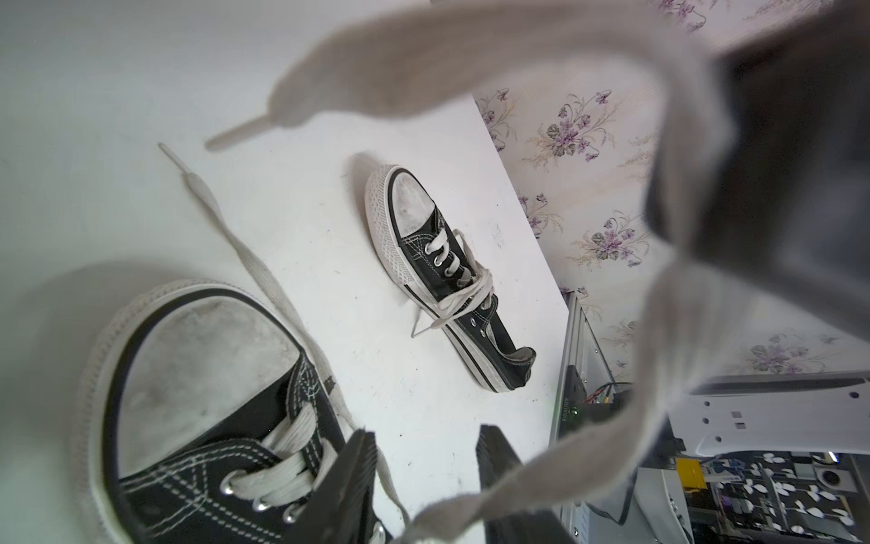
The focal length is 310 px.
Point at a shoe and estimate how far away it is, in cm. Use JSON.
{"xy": [427, 259], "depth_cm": 26.2}
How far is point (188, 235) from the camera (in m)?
0.16
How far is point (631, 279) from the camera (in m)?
0.67
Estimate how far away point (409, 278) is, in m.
0.26
